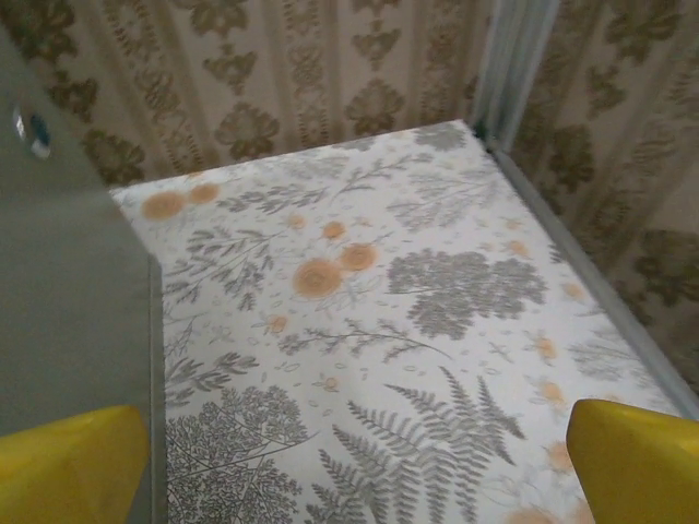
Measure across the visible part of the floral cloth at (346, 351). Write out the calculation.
Actual size ~ 34.4 cm
Edges: (166, 383), (601, 308)
Size in pixels = sqrt((601 - 166)**2 + (383 - 308)**2) = 441 px
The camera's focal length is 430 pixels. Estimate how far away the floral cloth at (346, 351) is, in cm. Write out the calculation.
Distance = focal length * actual size / size in pixels = 430 * 34.4 / 441 = 33.5 cm
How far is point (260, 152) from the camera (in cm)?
47.6
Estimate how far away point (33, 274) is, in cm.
18.9
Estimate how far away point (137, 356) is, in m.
0.282
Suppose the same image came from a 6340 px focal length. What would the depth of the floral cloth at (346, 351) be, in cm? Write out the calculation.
Distance = focal length * actual size / size in pixels = 6340 * 34.4 / 441 = 494.5 cm
